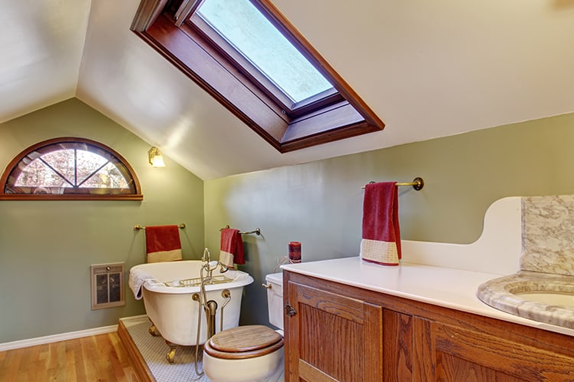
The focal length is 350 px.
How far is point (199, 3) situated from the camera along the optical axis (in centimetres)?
199

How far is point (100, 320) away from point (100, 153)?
1745mm

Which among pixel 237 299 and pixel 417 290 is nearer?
pixel 417 290

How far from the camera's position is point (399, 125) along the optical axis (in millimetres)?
1659

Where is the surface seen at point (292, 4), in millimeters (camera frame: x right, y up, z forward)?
(26, 734, 1409)

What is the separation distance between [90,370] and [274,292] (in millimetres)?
1848

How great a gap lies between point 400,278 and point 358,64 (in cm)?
91

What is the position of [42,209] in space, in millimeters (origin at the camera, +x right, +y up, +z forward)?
(-2368, -190, 3480)

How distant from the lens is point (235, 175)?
3.42 metres

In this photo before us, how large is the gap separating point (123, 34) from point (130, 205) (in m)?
2.12

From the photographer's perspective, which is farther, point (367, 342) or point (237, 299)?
point (237, 299)

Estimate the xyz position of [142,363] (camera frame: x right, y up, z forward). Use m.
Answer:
(-1.12, -1.35, 2.69)

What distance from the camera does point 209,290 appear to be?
2.60 m

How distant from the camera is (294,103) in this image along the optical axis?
235 centimetres

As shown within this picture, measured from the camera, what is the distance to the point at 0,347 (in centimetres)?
325

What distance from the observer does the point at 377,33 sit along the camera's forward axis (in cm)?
133

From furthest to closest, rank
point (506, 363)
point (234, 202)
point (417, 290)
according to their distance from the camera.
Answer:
1. point (234, 202)
2. point (417, 290)
3. point (506, 363)

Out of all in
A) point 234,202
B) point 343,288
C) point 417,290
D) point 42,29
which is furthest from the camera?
point 234,202

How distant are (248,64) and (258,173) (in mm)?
969

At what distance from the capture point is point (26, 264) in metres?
3.39

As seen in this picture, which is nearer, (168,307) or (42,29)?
(42,29)

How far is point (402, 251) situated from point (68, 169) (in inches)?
135

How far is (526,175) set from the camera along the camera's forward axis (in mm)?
1256
